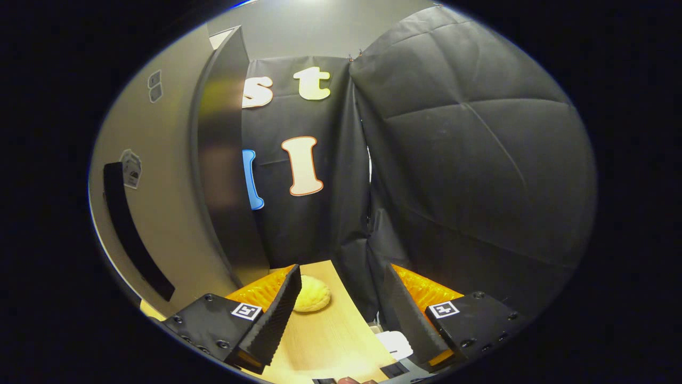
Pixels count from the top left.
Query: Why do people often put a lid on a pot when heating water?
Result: A lid keeps the heat in, so the water boils faster.
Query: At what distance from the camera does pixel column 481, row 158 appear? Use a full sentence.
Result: The camera sees pixel column 481, row 158 at a depth of 27.1 cm.
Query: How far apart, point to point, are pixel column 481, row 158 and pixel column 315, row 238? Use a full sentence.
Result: The vector from pixel column 481, row 158 to pixel column 315, row 238 has a length of 75.8 cm.
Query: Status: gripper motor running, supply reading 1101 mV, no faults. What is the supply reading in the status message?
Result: The supply reading is 1101 mV.
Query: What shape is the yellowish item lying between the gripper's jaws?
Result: It is rounded, like a slightly domed oval.
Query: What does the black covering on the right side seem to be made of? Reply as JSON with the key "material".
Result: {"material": "fabric"}
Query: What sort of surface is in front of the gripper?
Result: It is a light wood-coloured tabletop.
